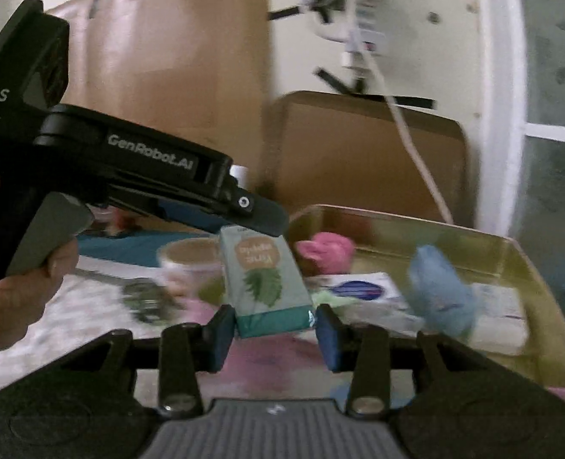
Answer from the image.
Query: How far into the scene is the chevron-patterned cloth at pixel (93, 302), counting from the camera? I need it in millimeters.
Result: Approximately 315 mm
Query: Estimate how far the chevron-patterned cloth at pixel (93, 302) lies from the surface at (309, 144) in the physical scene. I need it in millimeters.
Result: Approximately 414 mm
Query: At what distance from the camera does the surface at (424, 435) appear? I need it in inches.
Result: Approximately 1.8 in
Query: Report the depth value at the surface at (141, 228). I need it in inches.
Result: Approximately 23.6 in
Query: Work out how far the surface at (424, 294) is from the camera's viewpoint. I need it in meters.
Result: Approximately 0.295 m
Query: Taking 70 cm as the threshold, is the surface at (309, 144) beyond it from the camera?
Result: Nope
